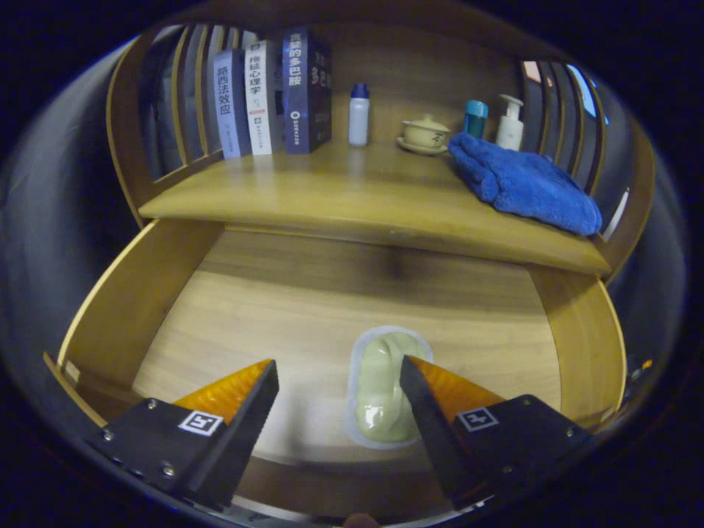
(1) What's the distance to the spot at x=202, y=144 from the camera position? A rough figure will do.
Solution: About 27cm.
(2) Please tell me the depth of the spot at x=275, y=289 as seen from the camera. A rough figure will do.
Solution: About 28cm.
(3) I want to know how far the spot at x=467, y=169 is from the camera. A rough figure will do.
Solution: About 23cm.
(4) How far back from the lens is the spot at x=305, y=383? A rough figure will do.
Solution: About 19cm.
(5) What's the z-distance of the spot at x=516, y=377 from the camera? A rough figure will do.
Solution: About 19cm.
